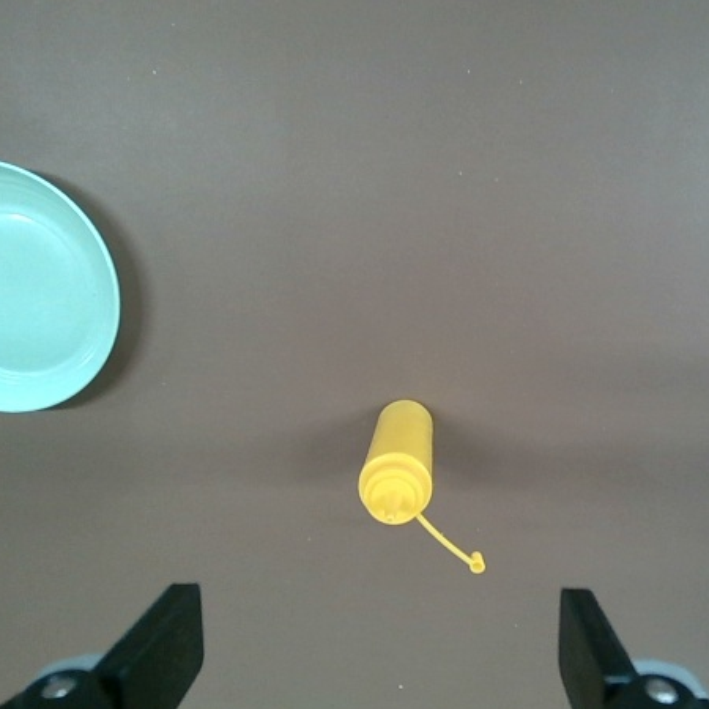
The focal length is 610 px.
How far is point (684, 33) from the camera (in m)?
0.445
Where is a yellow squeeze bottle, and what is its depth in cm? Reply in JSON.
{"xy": [396, 478], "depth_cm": 37.5}
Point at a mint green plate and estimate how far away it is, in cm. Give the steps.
Pixel: (18, 281)
Edges: (18, 169), (18, 410)
Size in the image = 410 - 169 = 241 px
Real size ~ 19.2 cm
Distance from the camera = focal length * real size / size in the image = 610 * 19.2 / 241 = 48.6 cm
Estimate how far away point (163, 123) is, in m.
0.465
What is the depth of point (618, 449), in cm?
52.7
